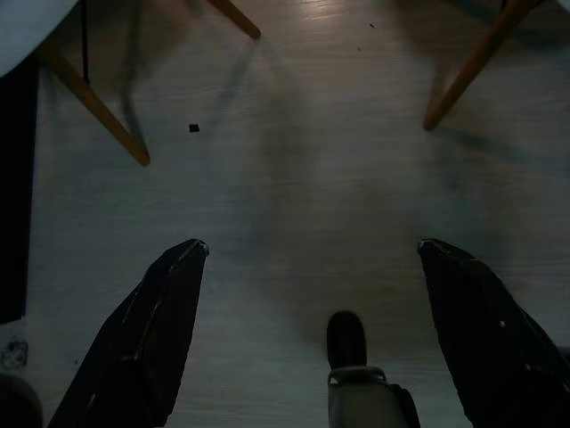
estimated 3D distance, pixel x=140, y=326 to pixel x=151, y=39 (millimeters): 914
Distance (pixel x=74, y=231, pixel x=322, y=75) (millimeters): 665
pixel x=28, y=231 camera depth (millimeters): 855
depth to pixel x=322, y=75 (millimeters): 756
pixel x=154, y=147 z-depth (millimeters): 808
pixel x=74, y=231 depth estimate (millimeters): 844
pixel x=267, y=26 depth from viewpoint (millimeters): 783
